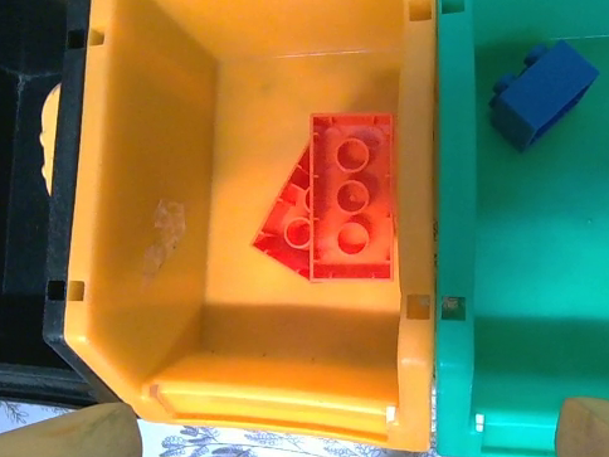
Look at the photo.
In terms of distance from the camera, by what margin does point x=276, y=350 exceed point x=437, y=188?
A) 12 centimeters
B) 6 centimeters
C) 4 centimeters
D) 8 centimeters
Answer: D) 8 centimeters
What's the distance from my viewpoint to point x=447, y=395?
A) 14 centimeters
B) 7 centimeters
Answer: A) 14 centimeters
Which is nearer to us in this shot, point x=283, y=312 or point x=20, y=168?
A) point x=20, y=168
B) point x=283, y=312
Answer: B) point x=283, y=312
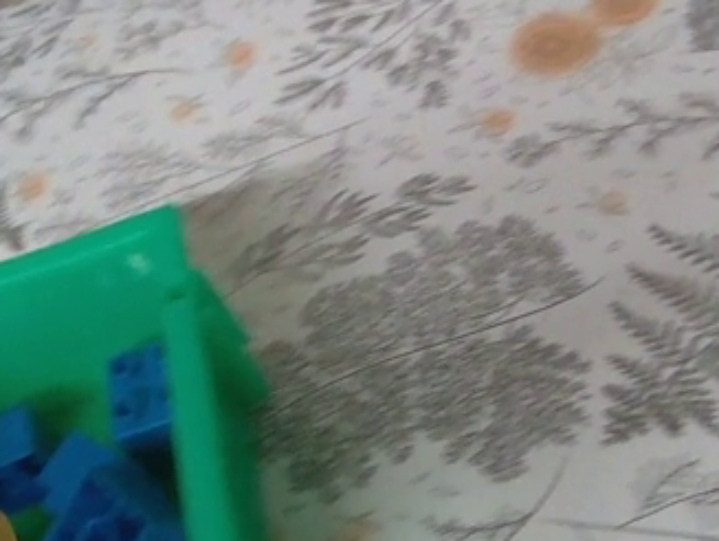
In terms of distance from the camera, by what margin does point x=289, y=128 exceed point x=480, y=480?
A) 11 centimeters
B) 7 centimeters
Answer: A) 11 centimeters
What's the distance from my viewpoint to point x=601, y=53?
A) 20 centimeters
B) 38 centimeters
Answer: B) 38 centimeters
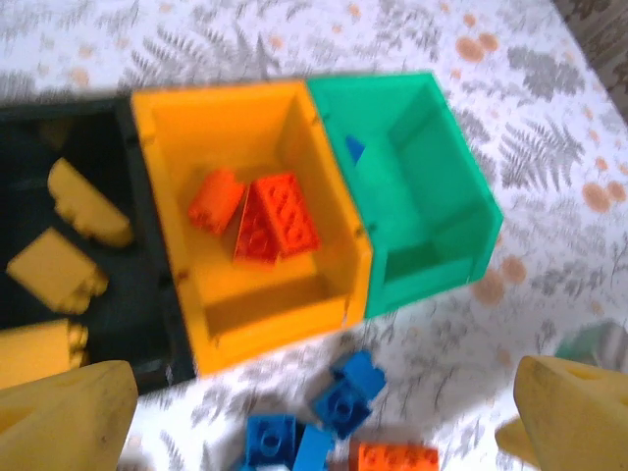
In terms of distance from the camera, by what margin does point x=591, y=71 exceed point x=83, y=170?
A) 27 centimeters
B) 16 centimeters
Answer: A) 27 centimeters
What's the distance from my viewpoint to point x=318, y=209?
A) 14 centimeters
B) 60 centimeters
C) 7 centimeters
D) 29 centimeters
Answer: D) 29 centimeters
